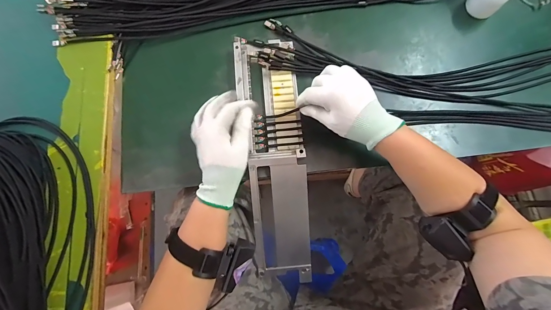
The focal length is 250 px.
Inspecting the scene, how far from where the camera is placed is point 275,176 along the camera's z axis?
1.272 ft

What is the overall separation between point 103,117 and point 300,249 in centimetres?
37.7

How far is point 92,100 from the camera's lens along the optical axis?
403mm

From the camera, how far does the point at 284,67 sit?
0.42 m

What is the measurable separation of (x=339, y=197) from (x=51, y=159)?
0.98 meters

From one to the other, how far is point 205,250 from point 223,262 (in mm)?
39

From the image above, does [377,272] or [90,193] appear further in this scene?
[377,272]

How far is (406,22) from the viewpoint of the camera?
44.9cm

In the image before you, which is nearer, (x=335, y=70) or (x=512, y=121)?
(x=335, y=70)

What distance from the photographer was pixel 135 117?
0.41m

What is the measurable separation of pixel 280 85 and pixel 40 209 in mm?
385

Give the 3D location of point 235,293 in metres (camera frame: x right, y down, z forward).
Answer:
(-0.062, 0.215, 0.395)

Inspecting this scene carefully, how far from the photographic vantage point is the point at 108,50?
1.361 ft

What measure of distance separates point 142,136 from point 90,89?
113 mm

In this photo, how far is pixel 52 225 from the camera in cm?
36.3

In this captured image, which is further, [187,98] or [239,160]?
[187,98]

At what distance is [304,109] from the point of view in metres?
0.38

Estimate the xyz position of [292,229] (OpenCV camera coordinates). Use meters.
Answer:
(0.027, 0.121, 0.412)

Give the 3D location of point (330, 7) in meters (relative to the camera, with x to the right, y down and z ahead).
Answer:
(0.097, -0.258, 0.446)

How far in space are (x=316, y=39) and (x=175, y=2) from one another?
0.816ft

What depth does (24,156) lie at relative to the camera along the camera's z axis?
0.35 m
